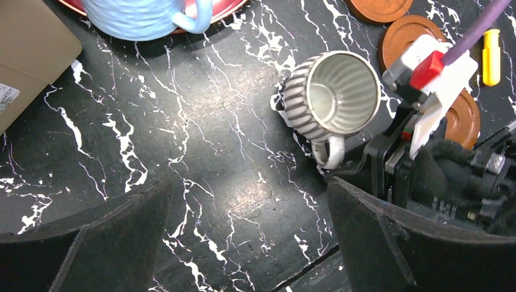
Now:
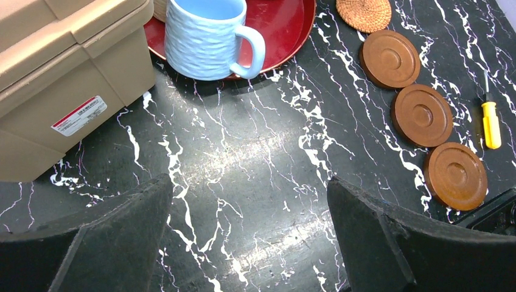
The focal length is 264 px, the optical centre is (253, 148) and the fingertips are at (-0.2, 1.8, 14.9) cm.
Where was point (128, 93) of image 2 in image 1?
[46, 70]
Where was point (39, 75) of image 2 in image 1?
out of view
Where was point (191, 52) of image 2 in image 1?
[112, 6]
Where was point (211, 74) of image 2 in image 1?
[148, 32]
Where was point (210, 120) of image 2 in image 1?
[161, 88]
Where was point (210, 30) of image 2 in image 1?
out of view
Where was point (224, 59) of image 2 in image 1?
[160, 10]
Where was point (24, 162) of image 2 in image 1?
out of view
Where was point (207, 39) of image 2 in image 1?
out of view
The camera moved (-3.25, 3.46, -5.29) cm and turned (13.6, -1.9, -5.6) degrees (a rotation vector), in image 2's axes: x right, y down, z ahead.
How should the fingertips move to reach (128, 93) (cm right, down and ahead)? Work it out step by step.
Same point in image 1: (46, 70)
Lens distortion: small
With the camera's turn undone = (46, 70) rotated by (-13.6, 1.9, 5.6) degrees = (74, 118)
Disparity in x = 74 - 128 = -54 px
Pixels from centre = 74 - 253 = -179 px
Depth = (focal length × move right - pixels from centre × move ahead) / disparity = (264 × (-3.25) - (-179) × (-5.29)) / (-54) = (-858 - 946.91) / (-54) = -1804.91 / (-54) = 33.4 cm
Right of the camera = (x - centre x) × depth / focal length = (128 - 253) × 33.4 / 264 = -15.8 cm
Down from the camera = (y - centre y) × depth / focal length = (93 - 148) × 33.4 / 264 = -7.0 cm
Offset = (right, down, depth) - fingertips = (-15.8, -7.0, 33.4) - (-0.2, 1.8, 14.9) = (-15.6, -8.8, 18.5) cm
Between the fingers? no
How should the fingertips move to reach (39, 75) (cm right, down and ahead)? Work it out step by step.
Same point in image 1: out of view, so can't triangulate
Depth by eye ≈ 18.2 cm
Right of the camera ≈ -15.0 cm
Down from the camera ≈ -5.1 cm
Offset = (right, down, depth) - fingertips = (-15.0, -5.1, 18.2) - (-0.2, 1.8, 14.9) = (-14.8, -6.9, 3.3) cm
Between the fingers? no
